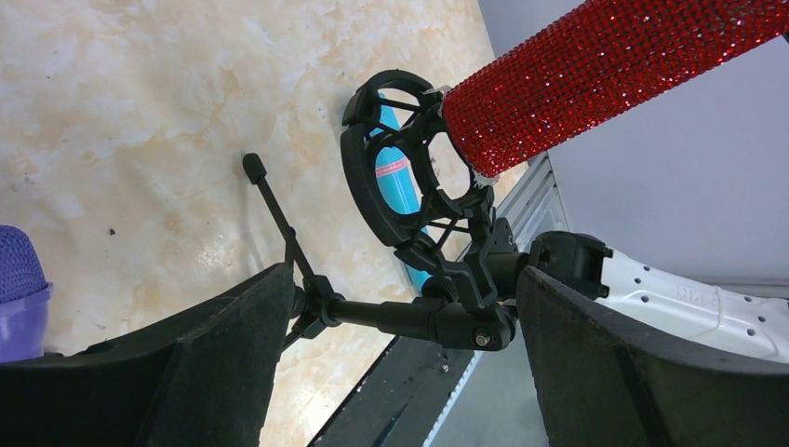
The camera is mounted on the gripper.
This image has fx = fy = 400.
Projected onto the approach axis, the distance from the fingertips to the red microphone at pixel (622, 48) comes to 1.4 inches.
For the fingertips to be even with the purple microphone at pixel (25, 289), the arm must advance 0.2 inches.
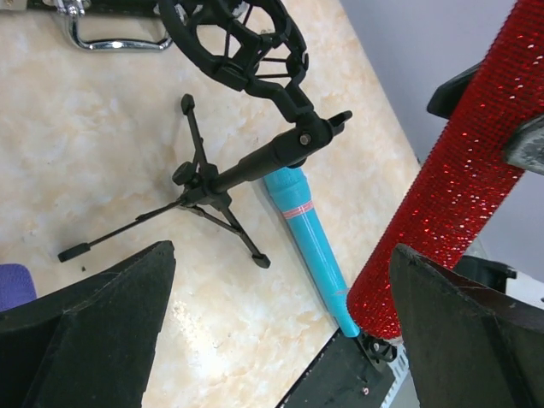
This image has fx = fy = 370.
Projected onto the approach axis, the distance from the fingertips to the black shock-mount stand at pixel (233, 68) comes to 4.2 inches.
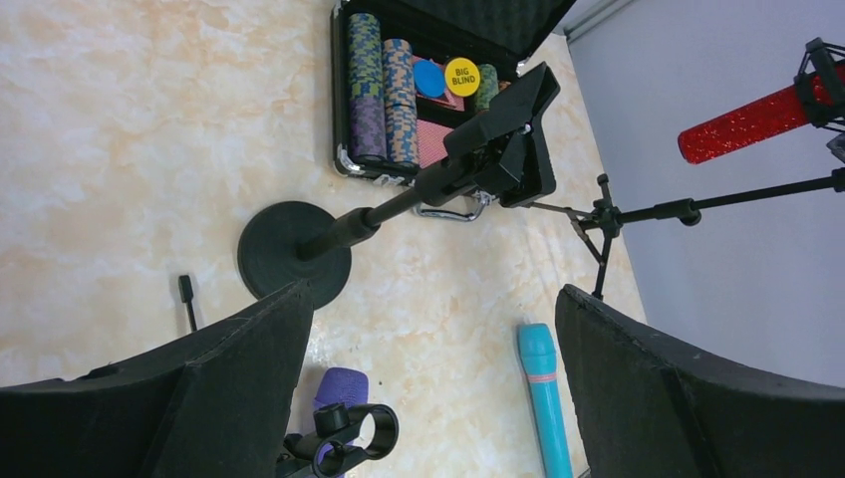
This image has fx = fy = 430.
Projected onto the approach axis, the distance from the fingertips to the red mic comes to 10.2 inches.
